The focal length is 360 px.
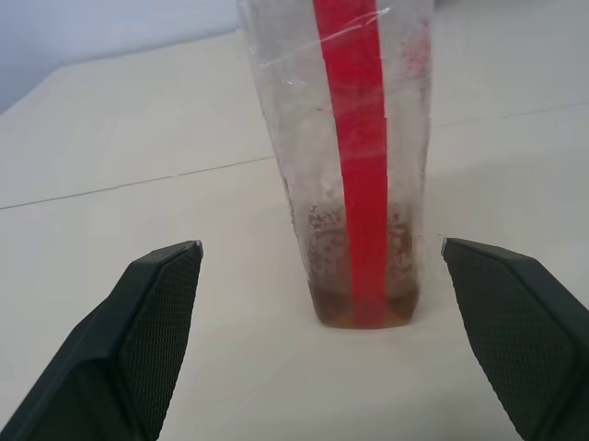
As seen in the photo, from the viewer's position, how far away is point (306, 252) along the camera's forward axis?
0.14m

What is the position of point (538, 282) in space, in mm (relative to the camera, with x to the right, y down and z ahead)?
(46, 12, 69)

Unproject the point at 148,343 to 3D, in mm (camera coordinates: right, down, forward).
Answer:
(-27, 23, 66)

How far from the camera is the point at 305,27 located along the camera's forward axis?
0.09 meters

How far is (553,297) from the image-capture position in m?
0.07

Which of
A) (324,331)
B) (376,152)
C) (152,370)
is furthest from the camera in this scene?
(324,331)

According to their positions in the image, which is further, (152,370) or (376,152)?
(376,152)

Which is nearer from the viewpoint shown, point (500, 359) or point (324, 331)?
point (500, 359)

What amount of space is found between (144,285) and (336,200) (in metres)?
0.06

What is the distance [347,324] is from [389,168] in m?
0.07

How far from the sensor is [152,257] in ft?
0.26

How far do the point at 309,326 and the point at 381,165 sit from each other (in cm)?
8.5

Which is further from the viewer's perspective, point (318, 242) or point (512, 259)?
point (318, 242)

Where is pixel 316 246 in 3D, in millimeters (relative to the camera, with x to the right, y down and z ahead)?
(7, 10, 130)

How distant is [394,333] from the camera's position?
0.15m

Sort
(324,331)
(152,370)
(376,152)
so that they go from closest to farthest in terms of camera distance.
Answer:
(152,370) < (376,152) < (324,331)

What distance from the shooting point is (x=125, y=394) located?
0.197ft

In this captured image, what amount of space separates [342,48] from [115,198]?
0.24m

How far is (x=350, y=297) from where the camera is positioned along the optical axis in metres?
0.14

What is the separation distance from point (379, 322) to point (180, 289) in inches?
3.58

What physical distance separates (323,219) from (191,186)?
6.64 inches

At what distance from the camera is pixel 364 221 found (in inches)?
4.63

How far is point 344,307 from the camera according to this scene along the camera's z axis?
5.76 inches
